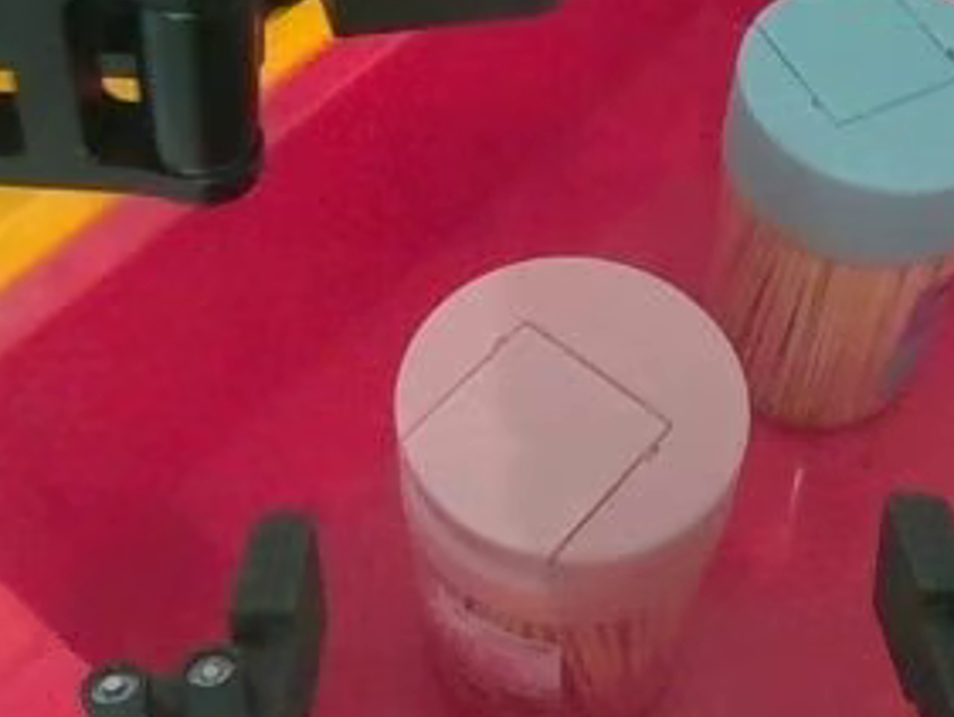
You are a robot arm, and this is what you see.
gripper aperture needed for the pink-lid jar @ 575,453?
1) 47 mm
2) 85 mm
1)
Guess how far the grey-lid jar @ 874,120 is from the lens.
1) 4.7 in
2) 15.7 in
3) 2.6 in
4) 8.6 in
4)
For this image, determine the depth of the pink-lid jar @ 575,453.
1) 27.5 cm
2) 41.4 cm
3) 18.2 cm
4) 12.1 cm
3)
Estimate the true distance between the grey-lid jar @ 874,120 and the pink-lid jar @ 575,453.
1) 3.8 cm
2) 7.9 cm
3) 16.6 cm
2)
